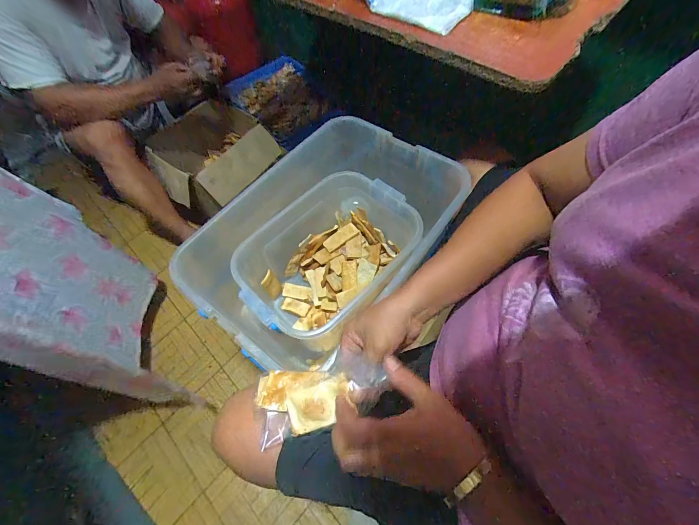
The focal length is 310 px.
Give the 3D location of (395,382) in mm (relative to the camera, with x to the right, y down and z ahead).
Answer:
(45, 118, 301)

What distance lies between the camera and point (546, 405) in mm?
216

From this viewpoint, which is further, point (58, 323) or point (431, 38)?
point (58, 323)

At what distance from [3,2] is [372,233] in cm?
103.6

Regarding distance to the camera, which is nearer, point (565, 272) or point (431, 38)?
point (565, 272)

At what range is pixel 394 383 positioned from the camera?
0.301 meters

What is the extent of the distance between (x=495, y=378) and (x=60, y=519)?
1.018 m

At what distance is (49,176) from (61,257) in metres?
0.556

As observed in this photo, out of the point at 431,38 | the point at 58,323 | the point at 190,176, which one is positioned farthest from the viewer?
the point at 190,176

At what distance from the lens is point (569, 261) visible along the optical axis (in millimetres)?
233

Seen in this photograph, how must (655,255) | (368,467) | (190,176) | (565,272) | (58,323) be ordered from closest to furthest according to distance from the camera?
(655,255) → (565,272) → (368,467) → (58,323) → (190,176)

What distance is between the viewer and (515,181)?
37.1 cm

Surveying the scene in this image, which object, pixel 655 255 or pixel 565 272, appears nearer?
pixel 655 255

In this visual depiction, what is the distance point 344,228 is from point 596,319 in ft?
1.795

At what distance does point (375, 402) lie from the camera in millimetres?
309

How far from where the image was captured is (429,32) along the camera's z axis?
0.445 m

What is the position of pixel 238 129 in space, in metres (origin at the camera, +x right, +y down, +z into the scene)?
(-0.451, -0.540, 1.246)

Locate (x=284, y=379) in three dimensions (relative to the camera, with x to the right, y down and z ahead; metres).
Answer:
(-0.078, 0.142, 0.371)

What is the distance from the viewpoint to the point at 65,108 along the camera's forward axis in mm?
880

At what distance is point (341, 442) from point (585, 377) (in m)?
0.192

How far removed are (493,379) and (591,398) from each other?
9.4 cm

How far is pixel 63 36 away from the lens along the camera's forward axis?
0.826 m

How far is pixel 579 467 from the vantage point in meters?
0.193
